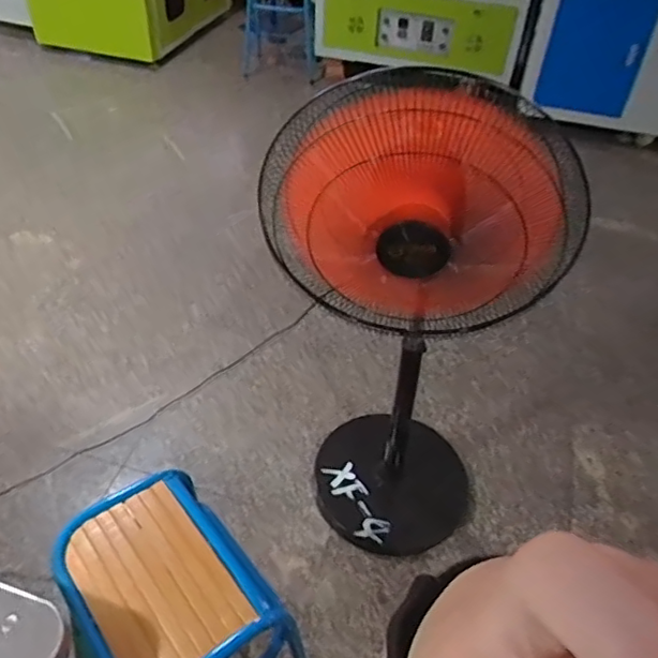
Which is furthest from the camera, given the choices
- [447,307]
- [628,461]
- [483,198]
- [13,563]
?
[628,461]

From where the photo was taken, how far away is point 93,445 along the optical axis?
5.660ft

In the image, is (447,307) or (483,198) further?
(447,307)

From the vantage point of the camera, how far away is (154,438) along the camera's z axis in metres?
1.78

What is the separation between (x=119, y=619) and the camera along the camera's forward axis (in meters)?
0.88

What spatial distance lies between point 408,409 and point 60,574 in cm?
105.1

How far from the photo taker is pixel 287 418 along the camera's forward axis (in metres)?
1.91

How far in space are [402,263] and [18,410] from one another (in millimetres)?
1382

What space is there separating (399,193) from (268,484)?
3.375ft

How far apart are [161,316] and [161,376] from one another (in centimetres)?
23.4

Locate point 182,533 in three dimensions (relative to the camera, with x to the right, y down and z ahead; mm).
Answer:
(-227, 317, 983)

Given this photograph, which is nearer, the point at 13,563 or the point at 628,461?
the point at 13,563

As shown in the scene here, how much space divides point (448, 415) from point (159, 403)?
34.98 inches

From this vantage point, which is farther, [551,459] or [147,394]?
[147,394]

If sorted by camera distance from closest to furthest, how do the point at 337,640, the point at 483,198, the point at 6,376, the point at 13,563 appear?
the point at 483,198
the point at 337,640
the point at 13,563
the point at 6,376

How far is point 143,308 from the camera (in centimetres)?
216.8

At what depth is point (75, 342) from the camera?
2.08m

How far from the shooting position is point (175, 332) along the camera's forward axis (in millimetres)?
2123

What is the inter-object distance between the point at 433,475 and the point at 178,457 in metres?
0.73

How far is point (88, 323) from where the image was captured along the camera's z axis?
2.12 metres

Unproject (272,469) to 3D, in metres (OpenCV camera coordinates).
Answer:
(-0.157, 0.393, 1.763)

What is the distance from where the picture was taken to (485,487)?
1.73 m

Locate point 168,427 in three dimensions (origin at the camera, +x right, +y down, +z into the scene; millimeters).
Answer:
(-455, 279, 1796)
